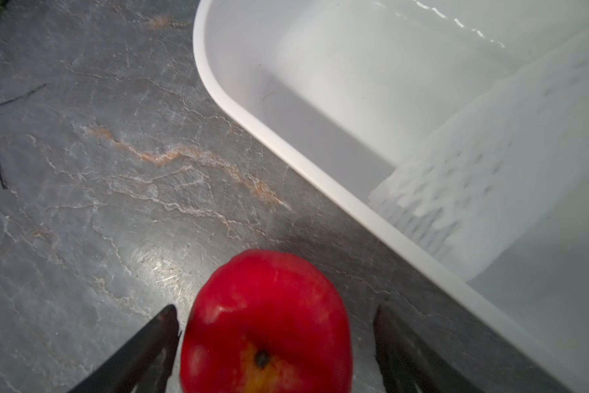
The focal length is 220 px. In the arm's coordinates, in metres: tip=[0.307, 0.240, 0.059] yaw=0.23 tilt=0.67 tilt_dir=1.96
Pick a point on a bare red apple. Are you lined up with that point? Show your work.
Bare red apple: at (264, 326)
Going straight down, the gripper lands at: (274, 319)
Gap right in the image ≈ -0.001 m
Gap up in the image ≈ 0.003 m
Image right, in the arm's axes = (cos(yaw), sin(yaw)) = (cos(0.23), sin(0.23)) = (0.974, 0.228)
Image up, in the arm's axes = (-sin(yaw), cos(yaw)) = (-0.228, 0.974)
Move = gap right × image right + gap up × image up = -0.001 × (0.974, 0.228) + 0.003 × (-0.228, 0.974) = (-0.002, 0.003) m
Goal = tip + move = (0.307, 0.240) + (-0.002, 0.003) = (0.305, 0.243) m
Length of the move = √((-0.002)² + 0.003²) = 0.004 m
Lined up (within 0.02 m)? 0.004 < 0.02, so yes
